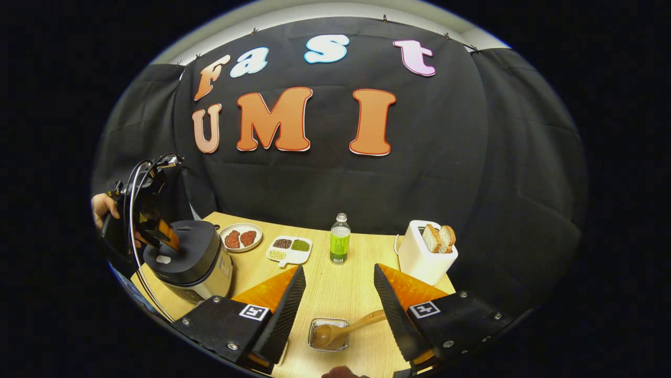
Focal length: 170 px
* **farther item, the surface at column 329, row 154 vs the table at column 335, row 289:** The surface at column 329, row 154.
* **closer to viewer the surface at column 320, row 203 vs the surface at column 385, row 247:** The surface at column 385, row 247.
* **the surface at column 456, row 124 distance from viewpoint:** 21.7 inches.
